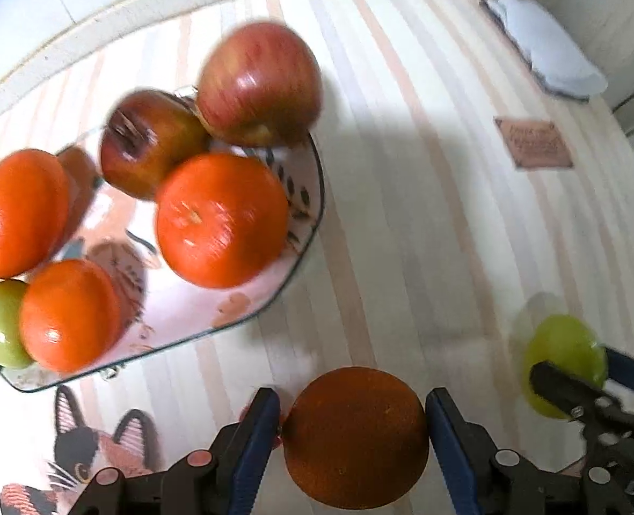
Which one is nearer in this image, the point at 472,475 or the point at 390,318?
the point at 472,475

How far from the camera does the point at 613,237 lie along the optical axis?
7.58 inches

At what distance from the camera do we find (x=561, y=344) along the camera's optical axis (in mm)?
129

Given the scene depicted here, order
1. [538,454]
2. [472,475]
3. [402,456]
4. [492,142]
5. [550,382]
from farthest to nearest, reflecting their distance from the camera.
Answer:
[492,142] → [538,454] → [550,382] → [402,456] → [472,475]

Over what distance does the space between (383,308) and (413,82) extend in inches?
6.77

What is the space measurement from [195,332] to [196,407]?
0.050 metres

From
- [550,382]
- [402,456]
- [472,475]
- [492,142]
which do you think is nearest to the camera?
[472,475]

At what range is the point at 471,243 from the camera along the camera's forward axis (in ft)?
0.610

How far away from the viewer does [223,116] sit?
0.127 m

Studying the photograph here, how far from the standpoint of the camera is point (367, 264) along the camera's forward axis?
18.1 centimetres

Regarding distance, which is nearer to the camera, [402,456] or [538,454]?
[402,456]

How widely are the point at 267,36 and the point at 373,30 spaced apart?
17.0 cm

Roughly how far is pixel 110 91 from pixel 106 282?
191 millimetres

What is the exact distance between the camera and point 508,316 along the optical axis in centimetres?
17.5

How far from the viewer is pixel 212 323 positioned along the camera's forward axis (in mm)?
149

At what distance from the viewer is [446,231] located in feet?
0.614

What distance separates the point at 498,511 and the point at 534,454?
6.46 inches

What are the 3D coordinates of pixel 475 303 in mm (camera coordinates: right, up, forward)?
(93, -25, 176)

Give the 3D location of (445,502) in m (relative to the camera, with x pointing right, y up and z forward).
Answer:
(0.075, -0.146, 0.146)

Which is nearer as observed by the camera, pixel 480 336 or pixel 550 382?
pixel 550 382

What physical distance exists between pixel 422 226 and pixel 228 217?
0.374ft

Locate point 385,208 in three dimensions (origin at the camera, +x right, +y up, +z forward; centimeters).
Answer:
(4.0, 2.9, 19.0)

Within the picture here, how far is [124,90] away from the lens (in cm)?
21.8
